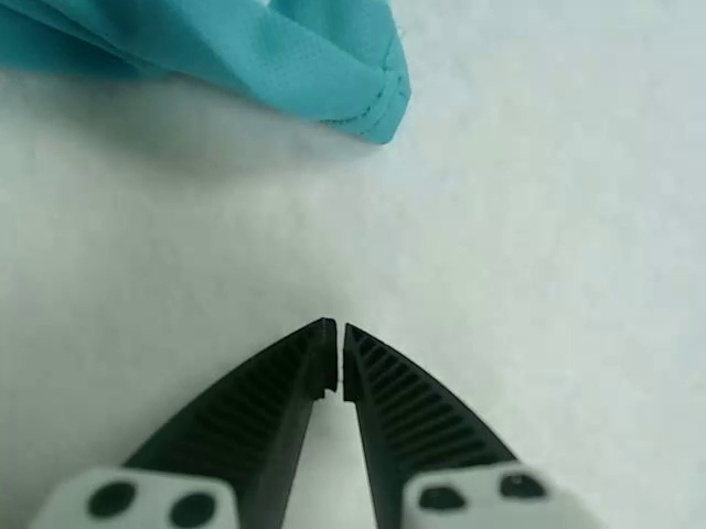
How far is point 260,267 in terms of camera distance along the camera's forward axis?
0.458 ft

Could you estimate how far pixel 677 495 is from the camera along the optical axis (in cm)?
13.6

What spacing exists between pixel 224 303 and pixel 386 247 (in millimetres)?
48

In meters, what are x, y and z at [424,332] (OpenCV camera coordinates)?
(0.017, 0.019, 0.139)

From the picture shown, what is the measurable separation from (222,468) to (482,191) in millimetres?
100

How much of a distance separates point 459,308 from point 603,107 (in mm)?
73

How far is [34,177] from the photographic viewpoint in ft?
0.461

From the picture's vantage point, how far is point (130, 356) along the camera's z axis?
0.447 feet

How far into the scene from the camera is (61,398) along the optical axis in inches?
5.30

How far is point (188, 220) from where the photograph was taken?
0.140 meters

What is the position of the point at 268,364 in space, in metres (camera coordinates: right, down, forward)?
(-0.022, 0.023, 0.113)

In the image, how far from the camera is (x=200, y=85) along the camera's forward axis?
0.471 ft

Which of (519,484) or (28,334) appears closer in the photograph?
(519,484)

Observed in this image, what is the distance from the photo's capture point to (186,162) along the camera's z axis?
0.466ft

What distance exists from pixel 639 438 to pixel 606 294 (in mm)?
40

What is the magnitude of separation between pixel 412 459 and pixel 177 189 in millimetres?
99

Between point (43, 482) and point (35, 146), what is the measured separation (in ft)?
0.303

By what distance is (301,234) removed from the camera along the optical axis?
14.1 centimetres

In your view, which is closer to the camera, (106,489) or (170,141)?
(106,489)

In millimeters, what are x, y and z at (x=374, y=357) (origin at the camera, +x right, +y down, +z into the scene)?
(2, 22, 117)

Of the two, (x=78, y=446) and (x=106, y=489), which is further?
(x=78, y=446)
